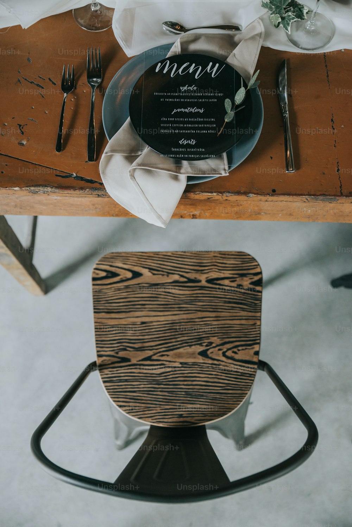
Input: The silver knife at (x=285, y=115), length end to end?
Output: Around 201 mm, longest side.
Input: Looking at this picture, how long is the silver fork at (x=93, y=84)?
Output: My estimate is 209 mm.
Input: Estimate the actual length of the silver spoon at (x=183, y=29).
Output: Somewhere around 151 mm.
